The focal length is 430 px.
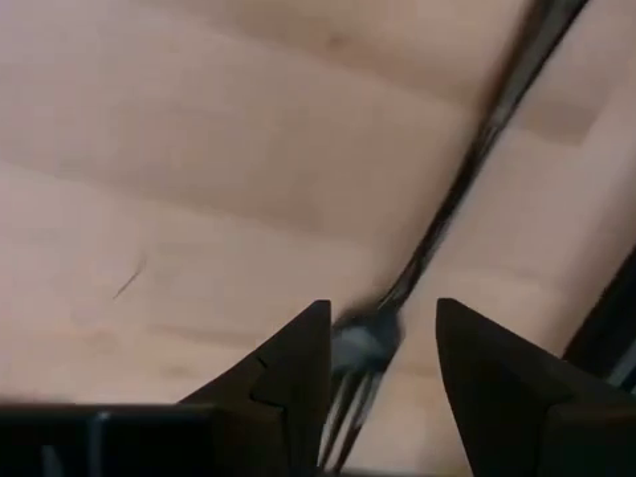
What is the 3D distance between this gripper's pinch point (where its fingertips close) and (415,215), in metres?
0.028

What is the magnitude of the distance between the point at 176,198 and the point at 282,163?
1.13 inches

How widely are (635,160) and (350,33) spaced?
84 millimetres

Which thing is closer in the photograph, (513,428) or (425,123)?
(513,428)

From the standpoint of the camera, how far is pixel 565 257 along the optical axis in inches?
4.87

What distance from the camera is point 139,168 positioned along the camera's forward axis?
0.108m

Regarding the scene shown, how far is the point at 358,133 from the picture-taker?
0.105 m

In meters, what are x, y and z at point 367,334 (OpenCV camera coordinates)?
(0.016, 0.030, 0.134)

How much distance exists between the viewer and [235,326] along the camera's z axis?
0.433ft

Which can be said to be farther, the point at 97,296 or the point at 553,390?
the point at 97,296

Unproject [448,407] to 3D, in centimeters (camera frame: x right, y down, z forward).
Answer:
(4.8, 6.2, 15.2)

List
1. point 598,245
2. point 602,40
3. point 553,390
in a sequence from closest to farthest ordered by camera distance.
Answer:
point 553,390 < point 602,40 < point 598,245

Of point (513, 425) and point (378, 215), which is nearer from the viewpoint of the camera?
point (513, 425)

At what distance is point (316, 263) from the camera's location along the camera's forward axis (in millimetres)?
122

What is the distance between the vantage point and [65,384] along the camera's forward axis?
14.0 centimetres

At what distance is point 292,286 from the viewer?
126 millimetres

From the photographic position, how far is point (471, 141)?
107 mm

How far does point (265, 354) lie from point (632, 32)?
0.360 feet

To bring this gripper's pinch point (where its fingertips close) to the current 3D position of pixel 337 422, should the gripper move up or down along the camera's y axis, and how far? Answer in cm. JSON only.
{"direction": "down", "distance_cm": 4.7}

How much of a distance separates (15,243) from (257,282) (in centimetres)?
6.3

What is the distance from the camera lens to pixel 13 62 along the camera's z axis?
97mm

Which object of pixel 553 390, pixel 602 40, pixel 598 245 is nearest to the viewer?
pixel 553 390

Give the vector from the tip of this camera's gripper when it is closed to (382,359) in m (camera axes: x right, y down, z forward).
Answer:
(0.003, 0.021, 0.032)

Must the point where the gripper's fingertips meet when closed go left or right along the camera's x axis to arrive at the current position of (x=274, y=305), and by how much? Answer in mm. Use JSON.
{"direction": "left", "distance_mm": 31}

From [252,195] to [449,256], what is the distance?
5.9cm

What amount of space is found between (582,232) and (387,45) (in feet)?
0.257

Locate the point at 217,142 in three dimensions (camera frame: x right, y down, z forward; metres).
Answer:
(-0.024, -0.023, 0.106)
